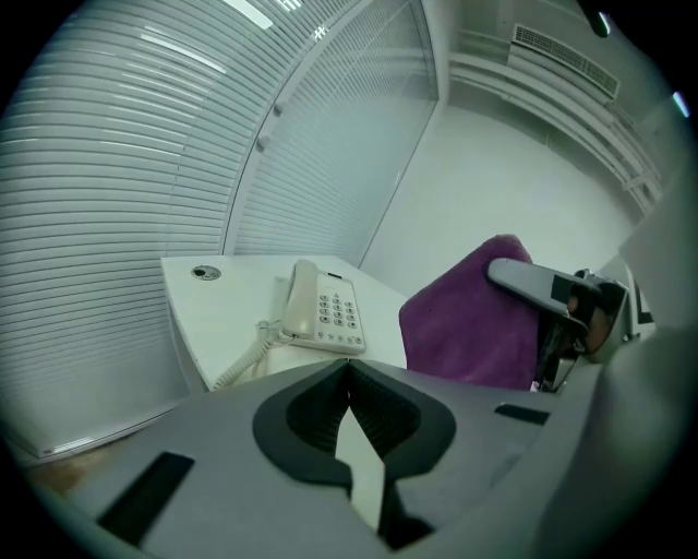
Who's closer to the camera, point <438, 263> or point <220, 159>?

point <220, 159>

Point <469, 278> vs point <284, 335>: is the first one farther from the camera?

No

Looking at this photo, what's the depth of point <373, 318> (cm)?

49.7

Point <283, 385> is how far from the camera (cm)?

6.7

